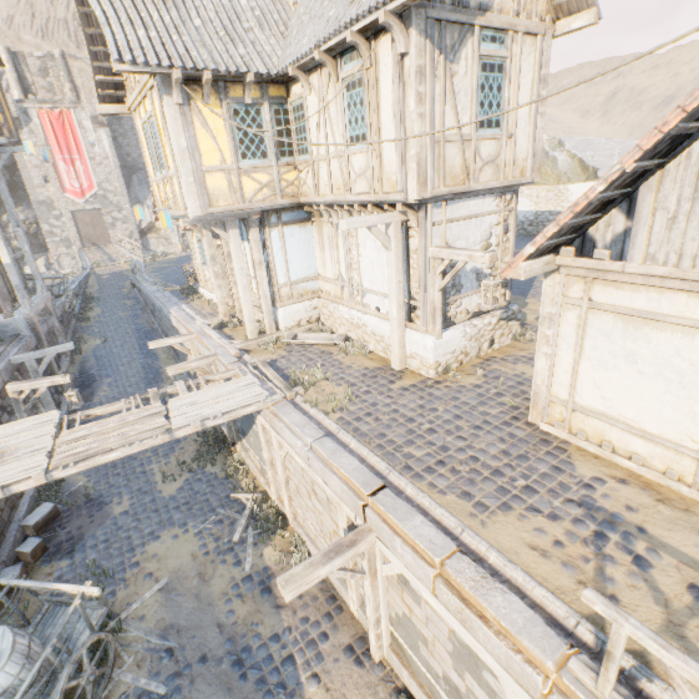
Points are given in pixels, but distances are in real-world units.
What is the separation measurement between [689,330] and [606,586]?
328 cm

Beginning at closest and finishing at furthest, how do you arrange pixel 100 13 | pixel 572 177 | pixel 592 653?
1. pixel 592 653
2. pixel 100 13
3. pixel 572 177

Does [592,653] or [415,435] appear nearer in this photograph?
[592,653]

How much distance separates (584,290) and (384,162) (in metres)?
4.54

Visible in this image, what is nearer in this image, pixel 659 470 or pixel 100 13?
pixel 659 470

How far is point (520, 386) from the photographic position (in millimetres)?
8757

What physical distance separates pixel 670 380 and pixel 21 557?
13635 mm

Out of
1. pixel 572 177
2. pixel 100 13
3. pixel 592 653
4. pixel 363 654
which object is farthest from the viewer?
pixel 572 177

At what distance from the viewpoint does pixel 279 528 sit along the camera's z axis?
32.3 feet

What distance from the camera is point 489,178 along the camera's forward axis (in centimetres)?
877

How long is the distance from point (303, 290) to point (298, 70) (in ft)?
19.1

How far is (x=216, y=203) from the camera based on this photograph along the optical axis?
998cm

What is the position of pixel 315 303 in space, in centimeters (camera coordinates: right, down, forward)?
(-111, -150, 1293)

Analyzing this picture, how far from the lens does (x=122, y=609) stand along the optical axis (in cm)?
822

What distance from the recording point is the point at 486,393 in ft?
28.3

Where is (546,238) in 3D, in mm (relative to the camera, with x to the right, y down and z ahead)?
(2584, -1458, 5296)

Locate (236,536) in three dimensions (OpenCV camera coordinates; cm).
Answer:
(-272, 447, 950)

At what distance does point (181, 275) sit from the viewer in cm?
2406

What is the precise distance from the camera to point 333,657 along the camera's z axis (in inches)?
280

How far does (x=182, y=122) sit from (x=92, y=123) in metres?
43.7

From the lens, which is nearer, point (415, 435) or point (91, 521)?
point (415, 435)

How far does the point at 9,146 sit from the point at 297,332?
14.0 m

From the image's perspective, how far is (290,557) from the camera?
29.8 feet
